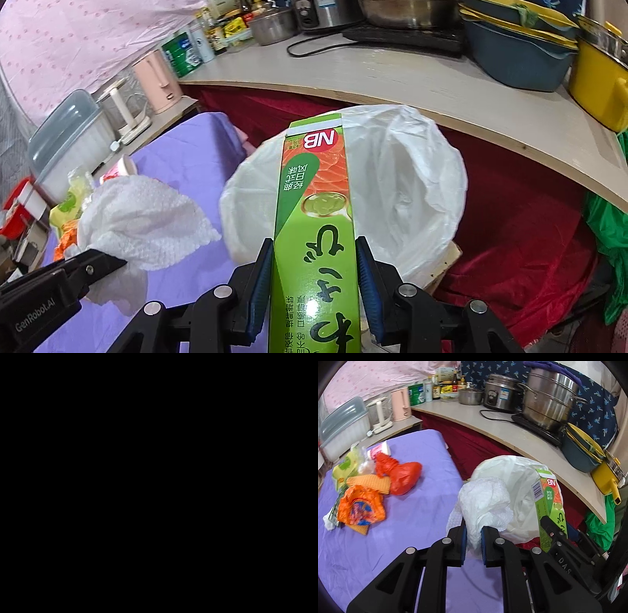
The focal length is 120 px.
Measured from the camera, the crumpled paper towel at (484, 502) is 11.7 centimetres away.
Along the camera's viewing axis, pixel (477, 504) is 11.3 centimetres out.
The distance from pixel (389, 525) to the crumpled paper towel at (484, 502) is 23.0 centimetres.
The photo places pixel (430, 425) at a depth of 75.3 centimetres.
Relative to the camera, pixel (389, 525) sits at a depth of 20.8 centimetres.
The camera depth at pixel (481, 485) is 13.2 centimetres.
